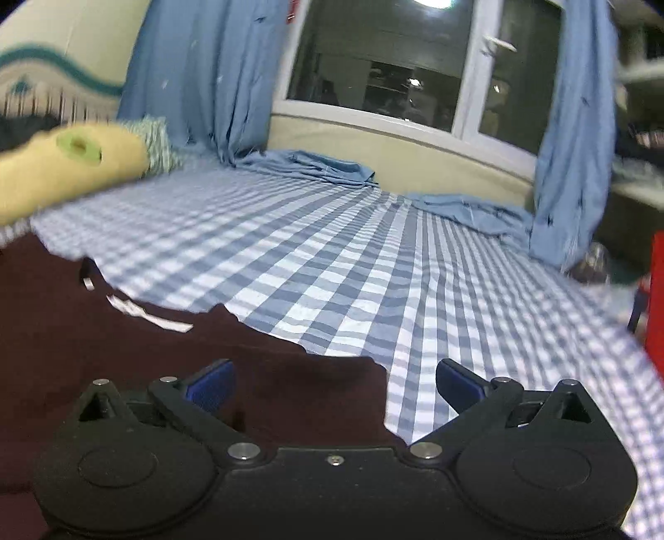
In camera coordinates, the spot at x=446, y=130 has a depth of 45.6 inches.
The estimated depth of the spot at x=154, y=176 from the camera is 31.5 inches.
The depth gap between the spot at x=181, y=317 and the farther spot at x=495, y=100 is 29.5 inches.
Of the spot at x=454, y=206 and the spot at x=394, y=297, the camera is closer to the spot at x=394, y=297.
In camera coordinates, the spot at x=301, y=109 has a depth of 45.7 inches.
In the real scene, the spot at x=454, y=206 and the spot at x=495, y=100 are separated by 22.2 inches, point to point.
